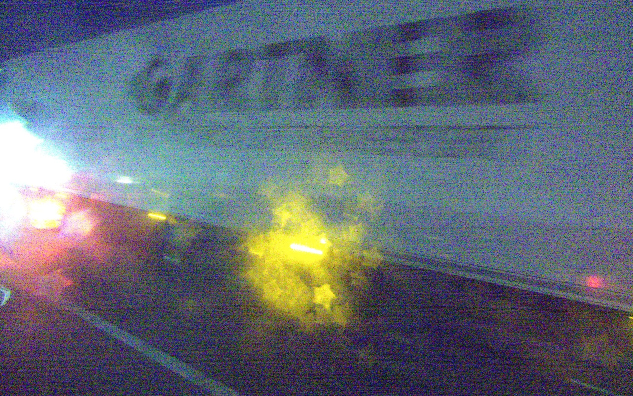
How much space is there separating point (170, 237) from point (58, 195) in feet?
11.6

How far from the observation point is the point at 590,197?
246 centimetres

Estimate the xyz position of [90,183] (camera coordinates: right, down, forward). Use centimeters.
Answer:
(-410, -25, 599)

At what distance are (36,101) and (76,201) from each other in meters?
2.64

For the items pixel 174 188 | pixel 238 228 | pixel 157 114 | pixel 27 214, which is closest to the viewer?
pixel 238 228

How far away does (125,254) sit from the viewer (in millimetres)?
5194

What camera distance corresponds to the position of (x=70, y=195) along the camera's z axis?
20.7 ft

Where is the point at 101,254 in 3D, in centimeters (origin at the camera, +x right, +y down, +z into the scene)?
(-417, 105, 638)

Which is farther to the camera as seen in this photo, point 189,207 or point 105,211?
point 105,211

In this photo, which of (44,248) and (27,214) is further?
(27,214)

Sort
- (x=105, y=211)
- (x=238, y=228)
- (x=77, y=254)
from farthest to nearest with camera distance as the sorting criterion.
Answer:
(x=77, y=254), (x=105, y=211), (x=238, y=228)

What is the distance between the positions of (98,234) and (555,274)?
6716mm

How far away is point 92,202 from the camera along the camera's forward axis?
19.3 feet

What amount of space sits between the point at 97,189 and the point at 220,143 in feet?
10.0

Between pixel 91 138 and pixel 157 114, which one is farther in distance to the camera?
pixel 91 138

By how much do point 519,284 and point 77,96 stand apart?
7828 mm

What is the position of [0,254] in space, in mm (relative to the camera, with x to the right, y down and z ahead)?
(-5380, 931, 5611)

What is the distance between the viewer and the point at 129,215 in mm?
5269

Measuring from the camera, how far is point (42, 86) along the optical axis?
7.35 meters

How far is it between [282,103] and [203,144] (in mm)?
1381

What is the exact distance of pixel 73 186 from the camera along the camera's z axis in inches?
246

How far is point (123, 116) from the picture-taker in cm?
565

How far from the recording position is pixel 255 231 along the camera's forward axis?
3960 millimetres
